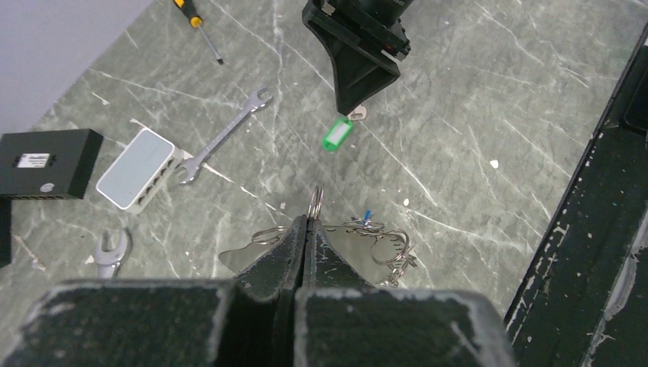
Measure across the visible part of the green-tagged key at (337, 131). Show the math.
True span ≈ 4.9 cm
Opposite edges: (325, 149), (348, 118)
Apparent span = √((348 − 325)² + (149 − 118)²) = 39 px
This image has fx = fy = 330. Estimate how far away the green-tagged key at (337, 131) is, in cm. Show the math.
Distance = focal length × true span / apparent span = 330 × 4.9 / 39 = 41.5 cm
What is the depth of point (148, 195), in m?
0.427
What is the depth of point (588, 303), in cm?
29.7
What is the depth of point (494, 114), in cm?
38.6
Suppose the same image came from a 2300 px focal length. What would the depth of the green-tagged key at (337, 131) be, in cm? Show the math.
Distance = focal length × true span / apparent span = 2300 × 4.9 / 39 = 289.0 cm
